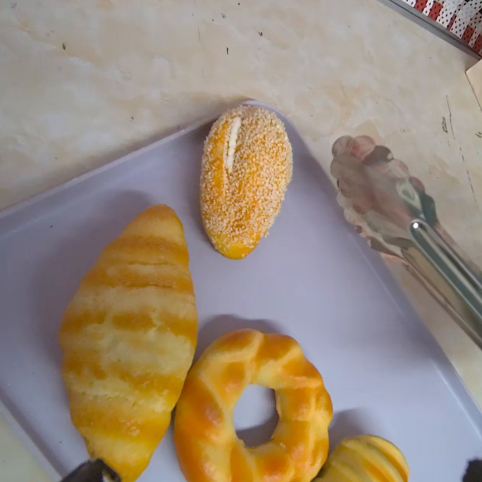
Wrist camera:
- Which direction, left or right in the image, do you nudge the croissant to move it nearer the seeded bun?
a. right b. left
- a. right
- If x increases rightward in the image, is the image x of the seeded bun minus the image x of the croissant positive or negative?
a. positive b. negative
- a. positive
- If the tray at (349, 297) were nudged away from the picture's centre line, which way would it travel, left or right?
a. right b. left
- a. right
